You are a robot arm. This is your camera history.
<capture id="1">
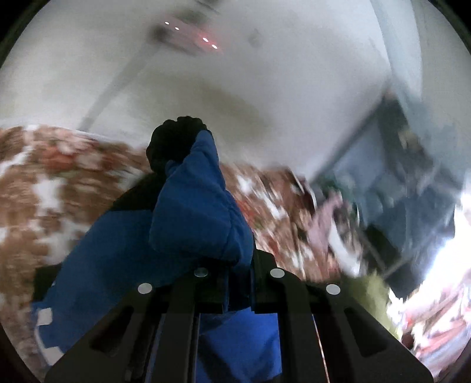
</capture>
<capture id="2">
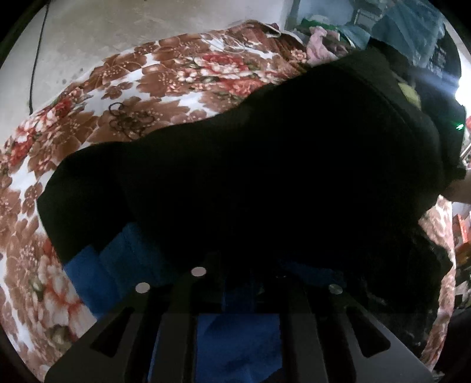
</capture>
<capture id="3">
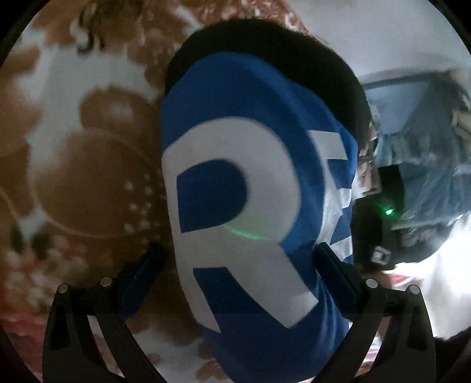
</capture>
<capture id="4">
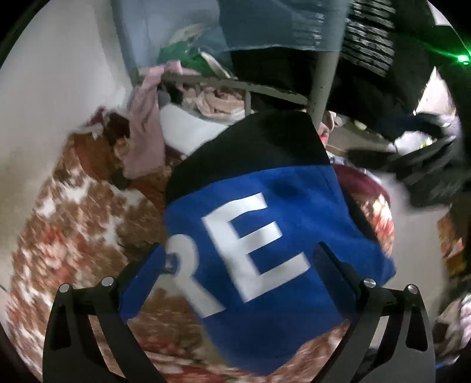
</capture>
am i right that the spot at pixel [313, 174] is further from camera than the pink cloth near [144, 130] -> Nope.
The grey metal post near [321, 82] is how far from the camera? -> About 344 mm.
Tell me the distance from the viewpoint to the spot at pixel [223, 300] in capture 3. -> The camera is 81 mm from the spot at pixel [223, 300] in capture 3.
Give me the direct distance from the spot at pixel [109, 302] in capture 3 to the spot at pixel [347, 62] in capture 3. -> They're about 1040 mm apart.
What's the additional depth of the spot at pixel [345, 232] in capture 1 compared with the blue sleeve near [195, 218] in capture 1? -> It's 952 mm deeper.
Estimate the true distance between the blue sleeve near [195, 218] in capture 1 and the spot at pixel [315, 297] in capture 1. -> It's about 66 mm.
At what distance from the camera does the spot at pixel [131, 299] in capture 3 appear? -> 62 mm, roughly.
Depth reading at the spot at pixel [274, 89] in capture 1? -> Somewhere near 623 mm.
